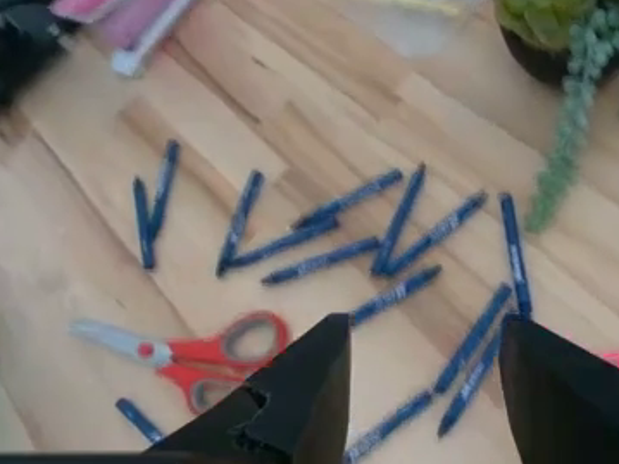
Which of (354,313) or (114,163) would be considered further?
(114,163)

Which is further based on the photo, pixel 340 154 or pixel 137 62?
pixel 137 62

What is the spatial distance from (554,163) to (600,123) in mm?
46

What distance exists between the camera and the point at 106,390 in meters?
0.415

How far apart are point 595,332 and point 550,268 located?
4.7 cm

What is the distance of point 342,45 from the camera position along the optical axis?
0.466 m

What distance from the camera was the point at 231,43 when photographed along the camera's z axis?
0.512 metres

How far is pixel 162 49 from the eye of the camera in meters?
0.541

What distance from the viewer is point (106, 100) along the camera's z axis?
0.538 meters

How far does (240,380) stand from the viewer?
37.5cm

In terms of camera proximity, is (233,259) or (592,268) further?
(233,259)

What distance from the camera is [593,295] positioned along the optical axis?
1.042ft

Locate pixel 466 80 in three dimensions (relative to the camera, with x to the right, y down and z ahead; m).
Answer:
(0.118, -0.114, 0.409)

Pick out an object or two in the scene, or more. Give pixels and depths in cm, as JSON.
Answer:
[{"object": "scattered blue pens", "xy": [387, 245], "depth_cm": 37.5}]

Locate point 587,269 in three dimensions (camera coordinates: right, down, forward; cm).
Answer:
(17.1, 2.3, 32.5)

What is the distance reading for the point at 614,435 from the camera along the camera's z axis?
6.1cm

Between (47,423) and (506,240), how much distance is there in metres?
0.348

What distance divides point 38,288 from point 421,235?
12.32 inches
